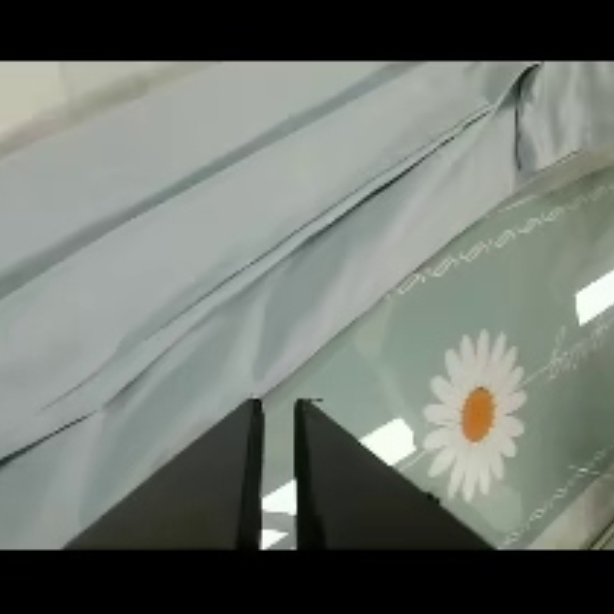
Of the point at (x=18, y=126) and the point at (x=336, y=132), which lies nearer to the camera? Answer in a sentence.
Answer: Depth-wise, of the point at (x=18, y=126) and the point at (x=336, y=132), the nearer is the point at (x=18, y=126).
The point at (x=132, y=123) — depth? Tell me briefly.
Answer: The scene depth at the point at (x=132, y=123) is 30.6 cm.
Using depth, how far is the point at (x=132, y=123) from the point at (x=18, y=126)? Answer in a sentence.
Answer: Between the point at (x=132, y=123) and the point at (x=18, y=126), the distance is 5.0 cm.
